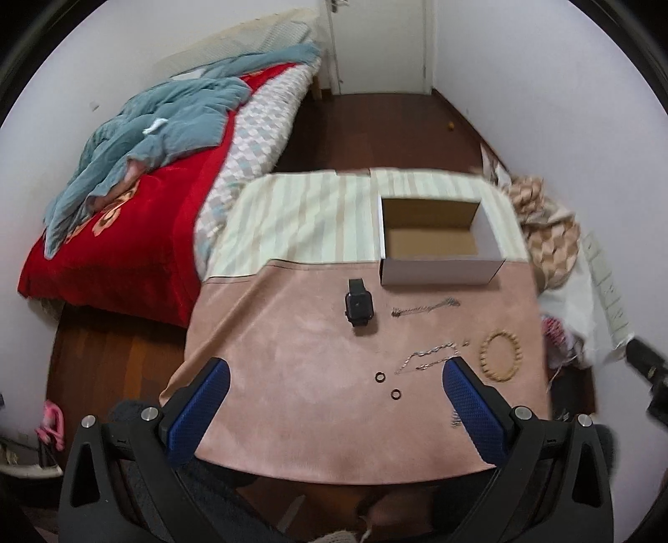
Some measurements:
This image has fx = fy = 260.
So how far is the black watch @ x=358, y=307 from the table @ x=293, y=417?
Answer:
17 cm
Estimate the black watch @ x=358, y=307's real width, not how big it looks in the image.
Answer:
4 cm
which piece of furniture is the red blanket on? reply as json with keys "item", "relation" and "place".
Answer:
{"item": "red blanket", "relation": "on", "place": "bed"}
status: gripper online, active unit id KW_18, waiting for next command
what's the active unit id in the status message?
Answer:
the active unit id is KW_18.
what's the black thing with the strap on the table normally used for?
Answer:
it's a watch, so it's normally worn on the wrist to tell the time.
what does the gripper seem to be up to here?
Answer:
probably tidying small accessories into a box
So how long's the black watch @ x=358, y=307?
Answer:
7 cm
